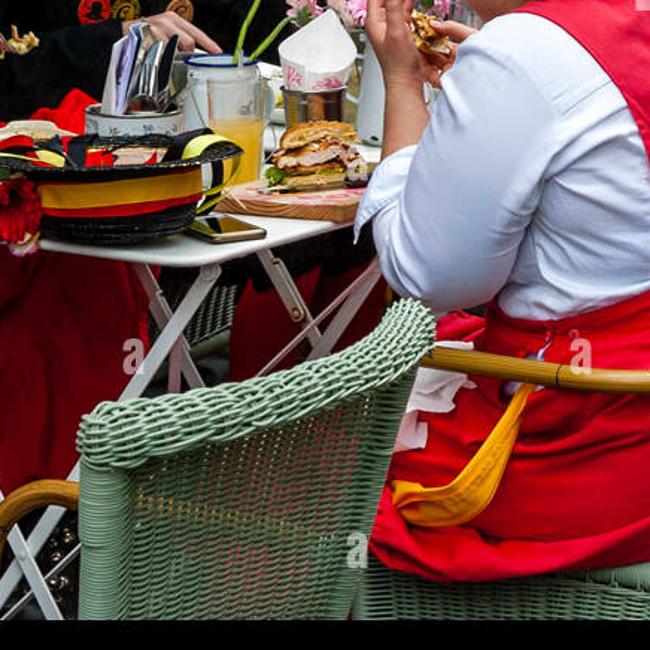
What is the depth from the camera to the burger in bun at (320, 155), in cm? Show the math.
Edges: (272, 162), (368, 162)
Actual size across the view ≈ 15.4 cm
Size in pixels = 368 − 272 = 96 px
Focal length ≈ 2050 px
Distance = focal length × actual size / size in pixels = 2050 × 15.4 / 96 = 328.9 cm
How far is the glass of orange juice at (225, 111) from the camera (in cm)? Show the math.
Edges: (232, 55), (227, 185)
Actual size across the view ≈ 21.4 cm
Size in pixels = √((232 − 227)² + (185 − 55)²) = 130 px
Distance = focal length × actual size / size in pixels = 2050 × 21.4 / 130 = 337.5 cm
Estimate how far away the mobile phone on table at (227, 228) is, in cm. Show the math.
Edges: (189, 225), (266, 233)
Actual size across the view ≈ 11.3 cm
Size in pixels = √((266 − 189)² + (233 − 225)²) = 77 px
Distance = focal length × actual size / size in pixels = 2050 × 11.3 / 77 = 300.8 cm
